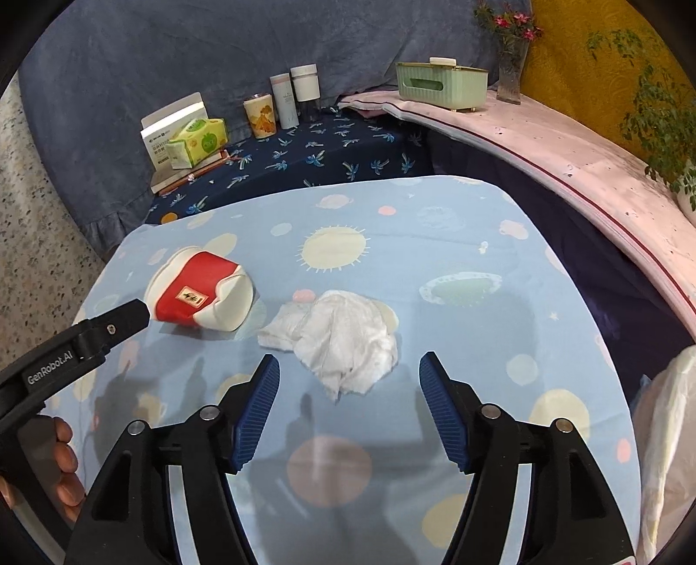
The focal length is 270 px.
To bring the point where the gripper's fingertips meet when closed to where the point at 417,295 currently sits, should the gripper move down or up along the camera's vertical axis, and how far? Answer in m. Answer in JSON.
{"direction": "up", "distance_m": 0.034}

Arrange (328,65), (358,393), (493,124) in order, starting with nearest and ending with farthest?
(358,393) < (493,124) < (328,65)

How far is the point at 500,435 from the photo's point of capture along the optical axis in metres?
0.062

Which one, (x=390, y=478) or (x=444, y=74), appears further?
(x=444, y=74)

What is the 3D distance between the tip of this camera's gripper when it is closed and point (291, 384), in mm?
62

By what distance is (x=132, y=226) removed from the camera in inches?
25.14

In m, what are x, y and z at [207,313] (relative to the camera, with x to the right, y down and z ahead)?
(-0.104, 0.016, 0.179)

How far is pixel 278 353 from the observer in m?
0.186

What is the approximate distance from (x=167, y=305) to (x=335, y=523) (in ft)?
0.660

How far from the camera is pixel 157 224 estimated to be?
431mm

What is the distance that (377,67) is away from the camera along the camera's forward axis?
0.671 m

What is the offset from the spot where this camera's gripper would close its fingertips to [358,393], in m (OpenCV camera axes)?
(0.004, 0.027, 0.032)

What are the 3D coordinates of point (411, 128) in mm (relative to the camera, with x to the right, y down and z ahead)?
(155, -415, 579)

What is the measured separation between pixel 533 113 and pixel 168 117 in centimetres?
110.4

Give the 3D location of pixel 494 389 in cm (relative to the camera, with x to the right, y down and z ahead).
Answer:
(9.3, 6.2, 14.8)

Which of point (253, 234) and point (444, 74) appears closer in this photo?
point (253, 234)

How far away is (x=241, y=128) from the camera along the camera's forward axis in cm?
69.0

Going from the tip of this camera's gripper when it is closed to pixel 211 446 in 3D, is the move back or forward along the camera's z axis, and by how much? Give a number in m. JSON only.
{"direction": "back", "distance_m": 0.069}

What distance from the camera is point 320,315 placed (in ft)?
0.590

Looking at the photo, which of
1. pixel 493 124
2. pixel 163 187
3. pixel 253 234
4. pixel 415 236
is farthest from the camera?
pixel 163 187

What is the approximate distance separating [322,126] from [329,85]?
0.191 metres

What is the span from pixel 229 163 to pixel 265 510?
0.681 metres

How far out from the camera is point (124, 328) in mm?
109

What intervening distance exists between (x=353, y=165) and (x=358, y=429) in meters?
0.566

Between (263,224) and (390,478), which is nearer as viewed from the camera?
(390,478)

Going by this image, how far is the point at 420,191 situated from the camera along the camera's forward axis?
1.010 feet

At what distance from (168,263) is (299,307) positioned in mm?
132
